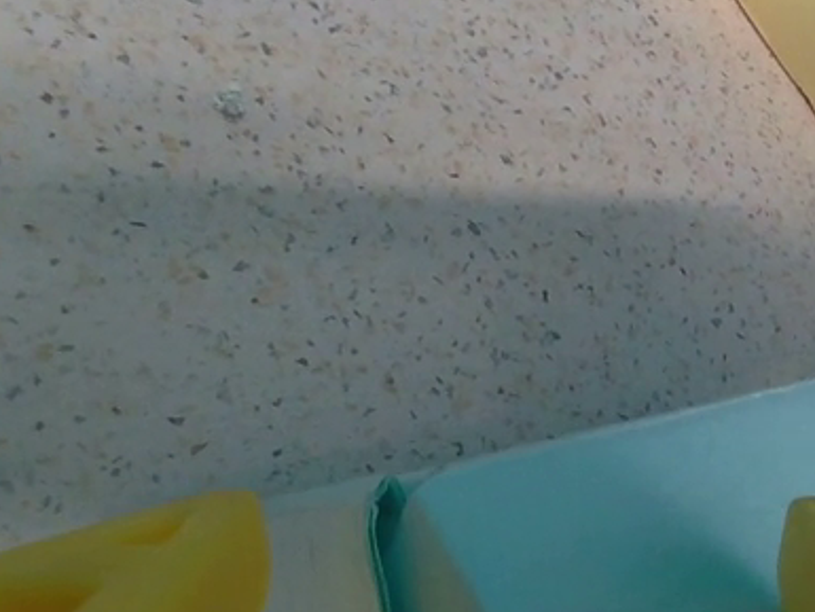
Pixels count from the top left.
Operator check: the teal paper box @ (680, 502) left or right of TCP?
right

